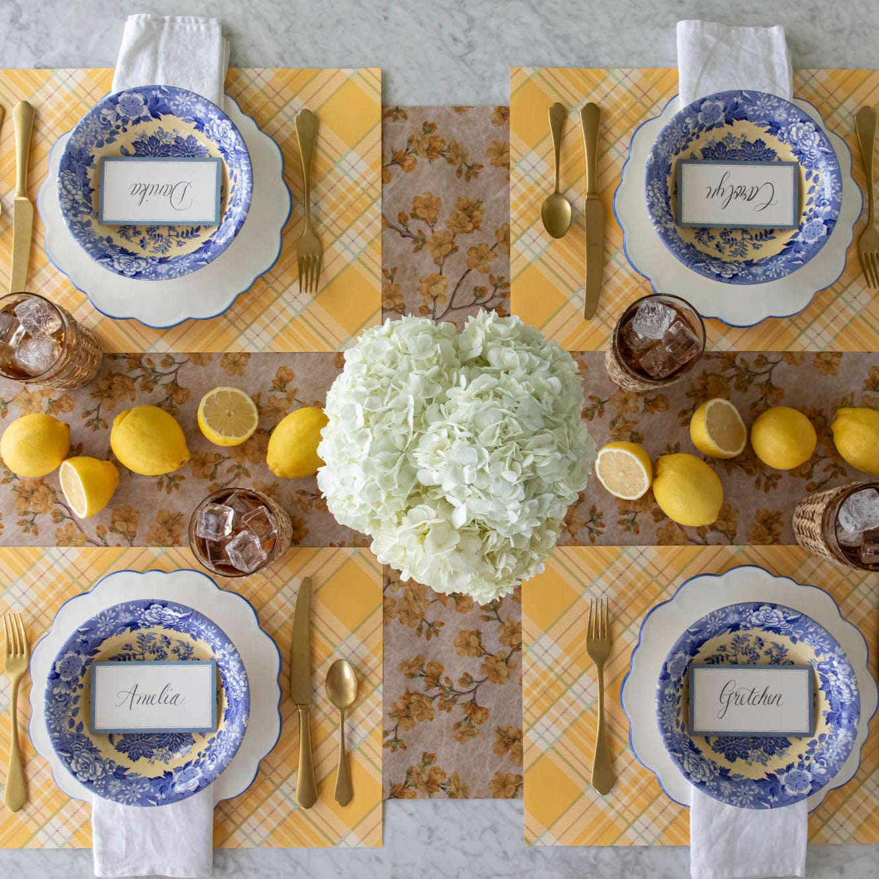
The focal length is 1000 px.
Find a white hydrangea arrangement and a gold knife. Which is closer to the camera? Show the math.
White hydrangea arrangement: at (457, 448), depth ≈ 79.3 cm
Gold knife: at (303, 694), depth ≈ 110.6 cm
Compare the depths: 79.3 < 110.6
Closer to the camera: white hydrangea arrangement
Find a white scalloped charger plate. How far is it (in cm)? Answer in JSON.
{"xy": [193, 285], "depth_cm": 113.4}
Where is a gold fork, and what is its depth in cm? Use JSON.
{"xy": [601, 659], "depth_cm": 111.4}
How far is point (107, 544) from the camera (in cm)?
112.7
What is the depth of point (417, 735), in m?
1.119
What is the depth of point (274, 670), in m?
1.110
